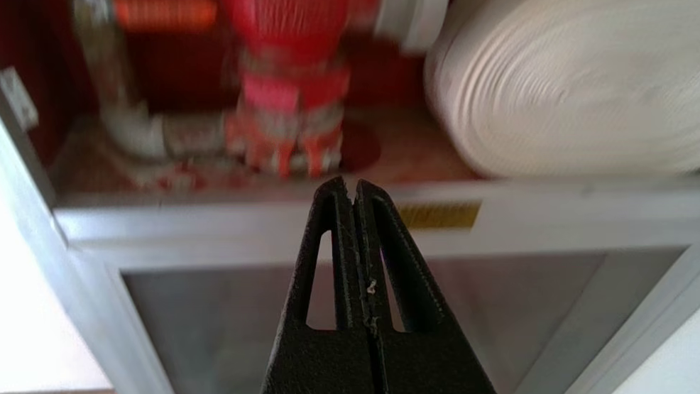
(1) How far into the scene is the point at (x=430, y=44), counting from the camera in mm? Reply in plain English.
Solution: Looks like 364 mm.
(2) Camera distance of the point at (x=201, y=114) in mm? Reply in plain English.
Solution: 428 mm from the camera.
(3) Estimate depth: the point at (x=346, y=8). (Unit: mm) Reply in plain English.
Solution: It's roughly 324 mm from the lens.
